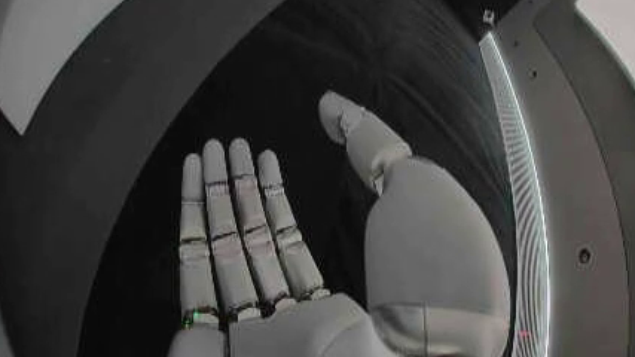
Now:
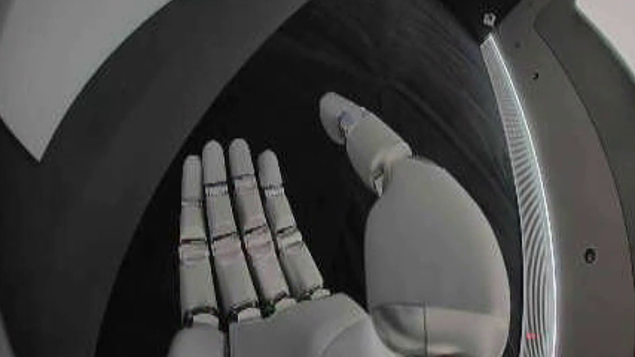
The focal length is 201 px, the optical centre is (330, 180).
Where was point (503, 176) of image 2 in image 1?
[500, 175]
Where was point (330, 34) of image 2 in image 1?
[327, 25]
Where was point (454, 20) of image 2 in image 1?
[453, 16]
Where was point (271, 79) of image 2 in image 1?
[265, 68]
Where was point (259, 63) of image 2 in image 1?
[253, 51]
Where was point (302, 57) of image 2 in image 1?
[297, 46]
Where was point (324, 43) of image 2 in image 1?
[321, 34]
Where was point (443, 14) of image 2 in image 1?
[443, 10]
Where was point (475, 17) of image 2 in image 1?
[474, 13]
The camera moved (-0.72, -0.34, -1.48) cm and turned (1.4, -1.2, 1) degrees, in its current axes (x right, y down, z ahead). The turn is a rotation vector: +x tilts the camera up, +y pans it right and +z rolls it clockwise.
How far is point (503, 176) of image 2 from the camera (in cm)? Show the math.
Match in image 1: (500, 175)
Lens distortion: too large to triangulate
Depth by eye ~ 108.7 cm
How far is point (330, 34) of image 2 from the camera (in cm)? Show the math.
Match in image 1: (327, 25)
Lens distortion: too large to triangulate
Depth by eye ~ 81.8 cm
